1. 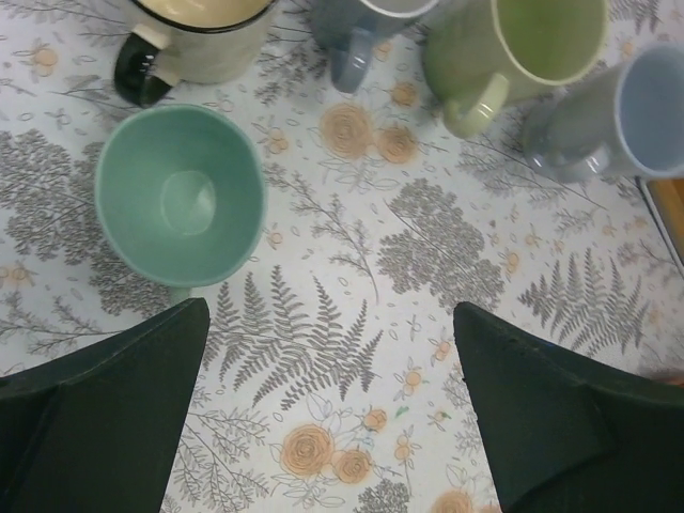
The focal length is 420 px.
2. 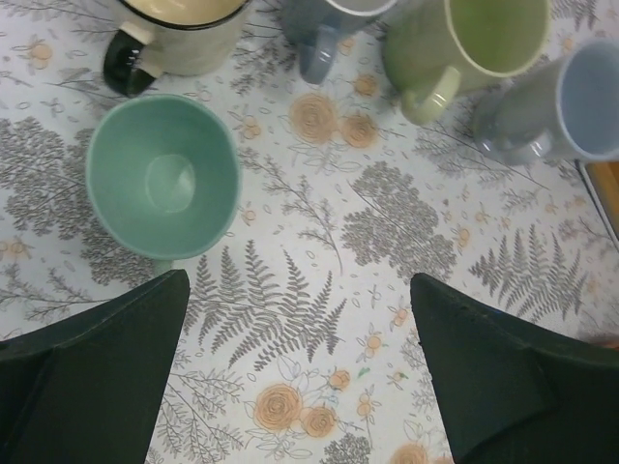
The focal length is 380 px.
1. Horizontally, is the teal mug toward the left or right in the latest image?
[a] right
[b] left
[b]
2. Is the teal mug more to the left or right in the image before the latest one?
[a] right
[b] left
[b]
